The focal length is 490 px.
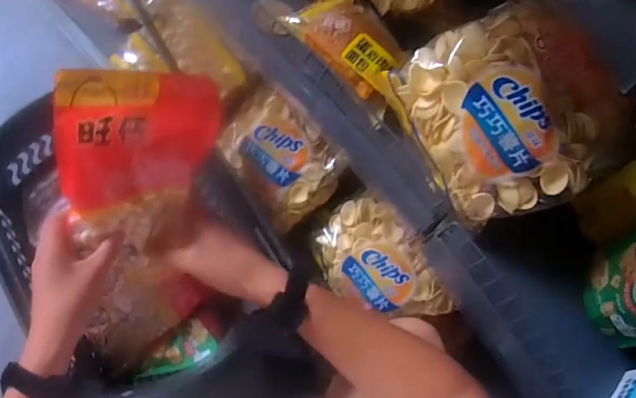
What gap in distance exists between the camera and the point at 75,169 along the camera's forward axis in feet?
1.284

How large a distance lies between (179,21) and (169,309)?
509 millimetres

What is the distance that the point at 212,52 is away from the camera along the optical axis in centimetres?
77.7

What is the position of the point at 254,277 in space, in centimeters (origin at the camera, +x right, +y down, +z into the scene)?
(-5.8, 7.2, 43.7)

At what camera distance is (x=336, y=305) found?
464mm

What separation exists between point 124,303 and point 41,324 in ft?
1.102

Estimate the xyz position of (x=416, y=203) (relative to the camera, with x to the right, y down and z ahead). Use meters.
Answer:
(0.123, 0.003, 0.592)

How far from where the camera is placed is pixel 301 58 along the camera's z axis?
0.602 m

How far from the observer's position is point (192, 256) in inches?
17.16

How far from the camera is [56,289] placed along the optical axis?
0.373 meters

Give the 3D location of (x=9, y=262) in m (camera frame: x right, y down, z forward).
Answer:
(-0.406, 0.079, 0.543)

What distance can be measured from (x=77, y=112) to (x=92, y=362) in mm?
465

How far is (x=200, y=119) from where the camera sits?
45.6 centimetres

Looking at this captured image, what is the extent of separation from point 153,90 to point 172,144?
0.056 metres

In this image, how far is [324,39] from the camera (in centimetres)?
58.8

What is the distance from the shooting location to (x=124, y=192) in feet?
1.411
